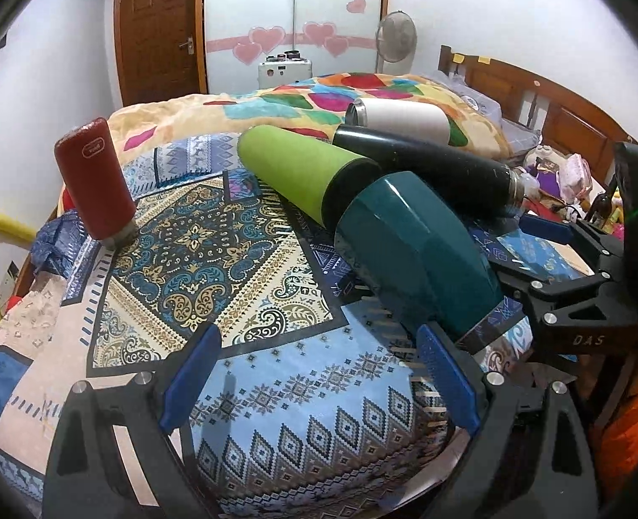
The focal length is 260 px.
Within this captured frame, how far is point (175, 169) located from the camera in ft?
1.348

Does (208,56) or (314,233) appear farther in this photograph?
(208,56)

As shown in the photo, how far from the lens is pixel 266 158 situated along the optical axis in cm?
22.6

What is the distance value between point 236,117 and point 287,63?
1.291 meters

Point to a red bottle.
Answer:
(94,176)

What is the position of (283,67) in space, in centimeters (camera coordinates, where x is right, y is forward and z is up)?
(-23.3, 133.6, 125.0)

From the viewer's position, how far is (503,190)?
197 millimetres

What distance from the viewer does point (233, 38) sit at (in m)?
1.313

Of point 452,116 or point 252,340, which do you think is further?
point 452,116

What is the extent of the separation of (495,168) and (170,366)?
11.24 inches

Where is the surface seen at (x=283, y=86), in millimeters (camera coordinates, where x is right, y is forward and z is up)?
(-125, 756, 605)

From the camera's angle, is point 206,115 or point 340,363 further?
point 206,115

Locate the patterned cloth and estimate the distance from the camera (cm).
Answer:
(218, 259), 19.1 cm

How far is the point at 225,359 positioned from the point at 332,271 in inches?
3.66

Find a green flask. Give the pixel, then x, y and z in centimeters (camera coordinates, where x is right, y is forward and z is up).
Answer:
(302, 171), at (-1.3, 18.9, 6.7)

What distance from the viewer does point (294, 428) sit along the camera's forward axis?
0.106 metres

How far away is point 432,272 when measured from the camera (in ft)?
0.363

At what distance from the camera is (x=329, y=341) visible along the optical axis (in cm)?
14.2

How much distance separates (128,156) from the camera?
0.413 m

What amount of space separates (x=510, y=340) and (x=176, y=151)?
0.550 meters
